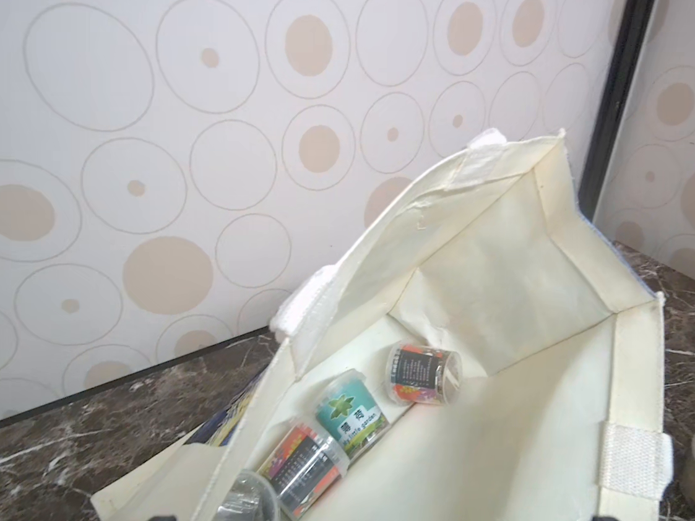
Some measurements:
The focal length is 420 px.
what depth is the orange-and-black jar seen at (305, 471) at
0.357 m.

How far from the point at (38, 91) is the green jar seen at (353, 414)?
0.414 m.

Straight-line distance, the orange-and-black jar seen at (305, 471) to the dark jar seen at (424, 375)?
0.146 m.

how far away is the dark jar seen at (424, 375) from the camera in this shot
0.418 m.

The green jar seen at (353, 414) and the point at (574, 35): which is further from the camera?
The point at (574, 35).

